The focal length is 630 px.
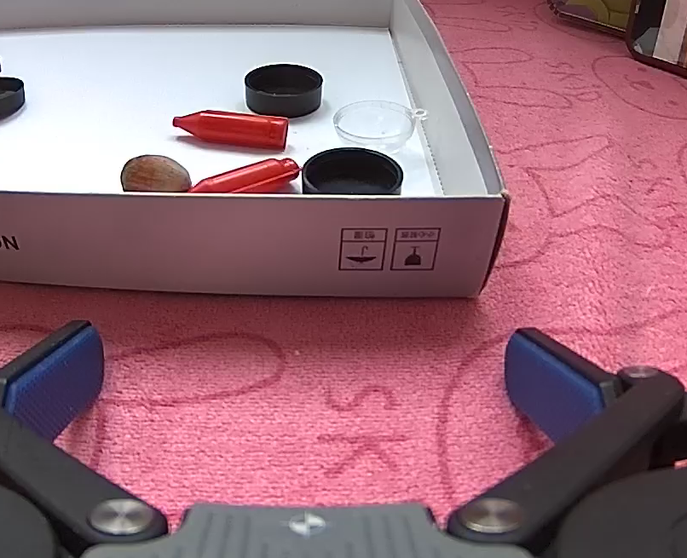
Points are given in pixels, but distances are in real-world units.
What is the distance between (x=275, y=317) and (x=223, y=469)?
0.161 feet

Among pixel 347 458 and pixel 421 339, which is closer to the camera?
pixel 347 458

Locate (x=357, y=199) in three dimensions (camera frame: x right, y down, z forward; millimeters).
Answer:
(3, -19, 154)

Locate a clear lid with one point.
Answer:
[375,123]

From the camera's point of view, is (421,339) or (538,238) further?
(538,238)

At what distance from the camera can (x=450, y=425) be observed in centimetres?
15.0

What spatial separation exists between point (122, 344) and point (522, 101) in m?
0.21

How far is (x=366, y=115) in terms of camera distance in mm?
259

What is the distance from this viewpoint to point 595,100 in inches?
11.38

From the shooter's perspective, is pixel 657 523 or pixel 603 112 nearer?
pixel 657 523

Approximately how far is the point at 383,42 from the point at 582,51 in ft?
0.41

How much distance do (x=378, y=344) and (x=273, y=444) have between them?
0.04 m

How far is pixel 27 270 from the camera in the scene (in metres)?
0.17

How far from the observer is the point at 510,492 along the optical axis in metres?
0.06

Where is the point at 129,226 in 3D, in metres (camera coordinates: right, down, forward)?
(-0.054, -0.013, 0.156)

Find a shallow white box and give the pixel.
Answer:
[113, 249]

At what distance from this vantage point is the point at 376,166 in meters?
0.21

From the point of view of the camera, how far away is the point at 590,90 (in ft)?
0.98

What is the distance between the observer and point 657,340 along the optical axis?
0.564 feet
